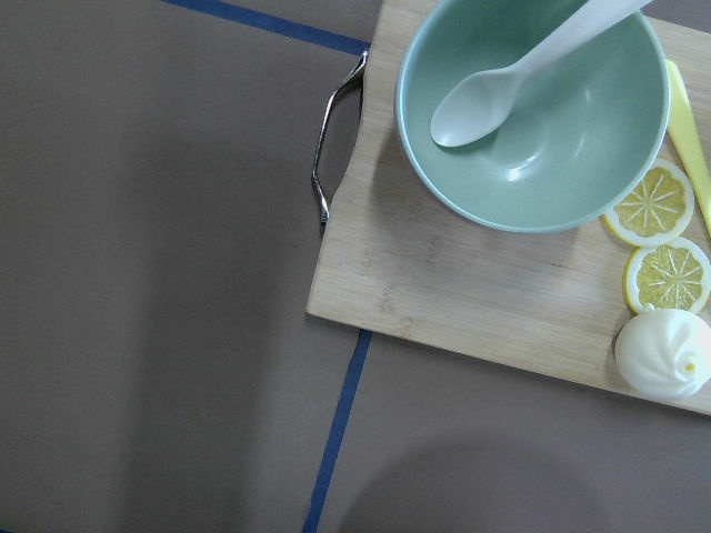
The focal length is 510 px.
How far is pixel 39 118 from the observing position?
1.117ft

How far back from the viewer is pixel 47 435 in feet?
1.159

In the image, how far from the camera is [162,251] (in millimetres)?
346

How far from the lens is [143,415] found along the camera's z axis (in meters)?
0.352

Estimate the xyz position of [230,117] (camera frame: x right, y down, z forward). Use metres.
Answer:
(-0.084, -0.098, 0.341)

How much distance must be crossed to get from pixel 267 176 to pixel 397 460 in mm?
214

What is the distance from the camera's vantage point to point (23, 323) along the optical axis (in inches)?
13.72

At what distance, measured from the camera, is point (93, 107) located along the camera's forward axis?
340 mm

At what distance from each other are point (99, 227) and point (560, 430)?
1.124 feet

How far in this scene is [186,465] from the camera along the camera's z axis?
0.355 m

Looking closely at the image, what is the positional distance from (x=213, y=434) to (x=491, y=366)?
0.196 metres

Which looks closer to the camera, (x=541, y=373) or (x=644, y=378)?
(x=644, y=378)

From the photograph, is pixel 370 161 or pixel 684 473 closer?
pixel 370 161

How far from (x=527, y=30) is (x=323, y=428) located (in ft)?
0.918

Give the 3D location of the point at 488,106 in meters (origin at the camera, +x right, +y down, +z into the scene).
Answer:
(0.075, -0.091, 0.294)

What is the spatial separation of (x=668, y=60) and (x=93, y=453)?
46.4 cm

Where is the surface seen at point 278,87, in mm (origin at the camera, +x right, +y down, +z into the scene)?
(-52, -118, 339)

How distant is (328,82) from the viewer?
339 mm

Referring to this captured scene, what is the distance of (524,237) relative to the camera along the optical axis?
337mm

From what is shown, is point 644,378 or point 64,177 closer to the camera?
point 644,378

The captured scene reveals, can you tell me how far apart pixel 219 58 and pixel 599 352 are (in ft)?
1.047
